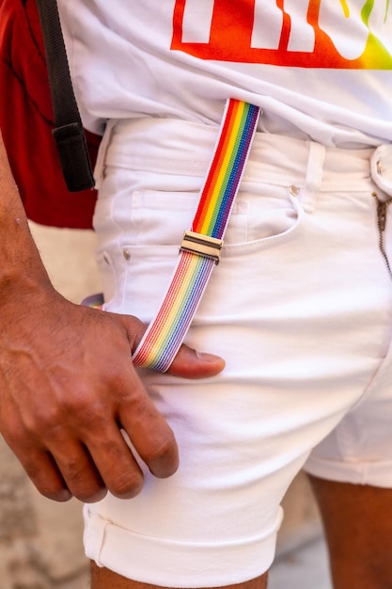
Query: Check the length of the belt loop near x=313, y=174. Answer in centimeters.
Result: 5.9 cm
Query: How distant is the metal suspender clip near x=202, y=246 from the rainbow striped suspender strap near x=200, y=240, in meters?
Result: 0.005 m
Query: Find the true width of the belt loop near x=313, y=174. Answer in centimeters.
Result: 1.3 cm
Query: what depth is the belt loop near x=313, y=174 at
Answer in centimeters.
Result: 86.2 cm
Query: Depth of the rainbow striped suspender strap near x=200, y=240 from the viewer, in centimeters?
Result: 82.2 cm
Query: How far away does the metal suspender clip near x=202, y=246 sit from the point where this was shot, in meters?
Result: 0.821 m
